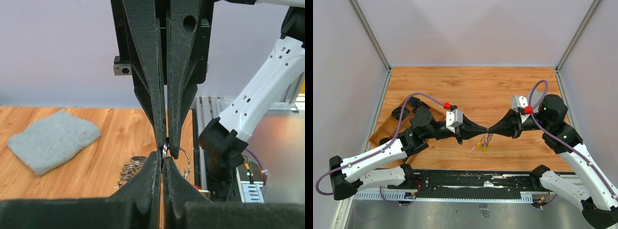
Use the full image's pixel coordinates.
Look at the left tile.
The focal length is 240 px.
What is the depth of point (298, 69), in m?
0.397
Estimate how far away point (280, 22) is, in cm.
63.0
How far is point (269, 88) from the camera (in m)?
0.417
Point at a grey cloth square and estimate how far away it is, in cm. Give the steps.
Position in the image: (52, 141)
Opposite edges: (21, 160), (84, 120)
Span in pixels = sqrt((84 - 21)**2 + (160 - 120)**2) = 75 px
Actual span ~ 19.0 cm
Distance from the camera = focal length * actual span / span in pixels = 240 * 19.0 / 75 = 60.8 cm
